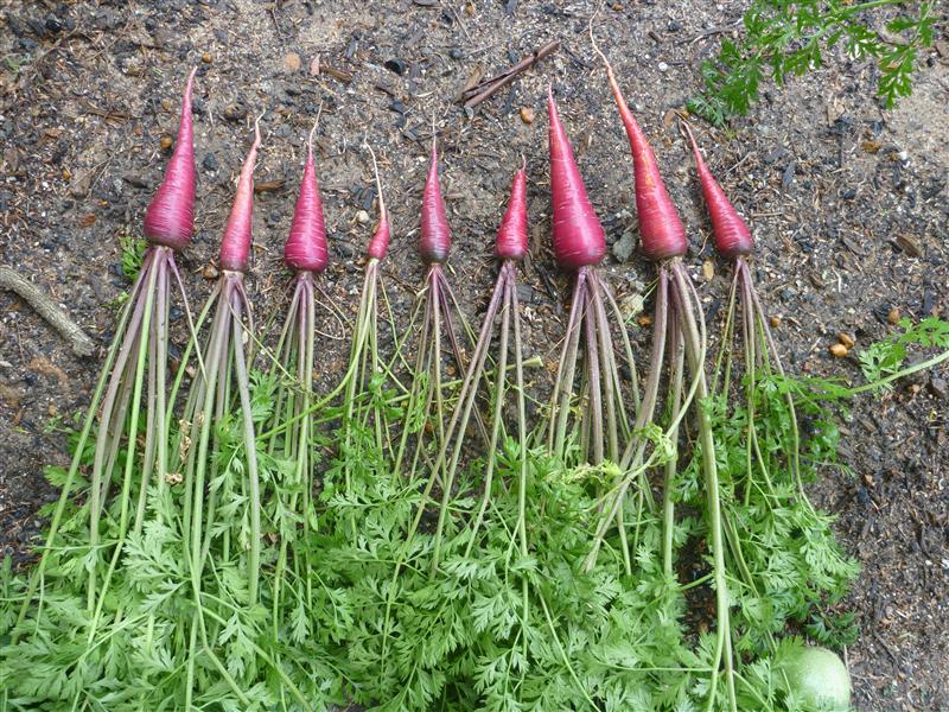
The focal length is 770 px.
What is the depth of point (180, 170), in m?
0.695
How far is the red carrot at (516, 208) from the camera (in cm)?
70.0
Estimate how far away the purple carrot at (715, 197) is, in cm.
70.6
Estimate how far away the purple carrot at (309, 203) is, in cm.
70.2
